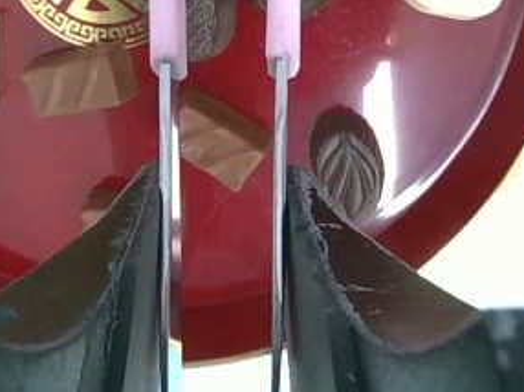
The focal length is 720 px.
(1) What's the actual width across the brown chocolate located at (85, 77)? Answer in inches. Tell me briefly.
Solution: The true width of the brown chocolate located at (85, 77) is 0.9 inches.
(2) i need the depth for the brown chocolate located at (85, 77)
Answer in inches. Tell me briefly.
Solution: From the lens, the brown chocolate located at (85, 77) is about 9.5 inches away.
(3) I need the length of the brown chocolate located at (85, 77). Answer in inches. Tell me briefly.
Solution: The physical length of the brown chocolate located at (85, 77) comes to roughly 1.4 inches.
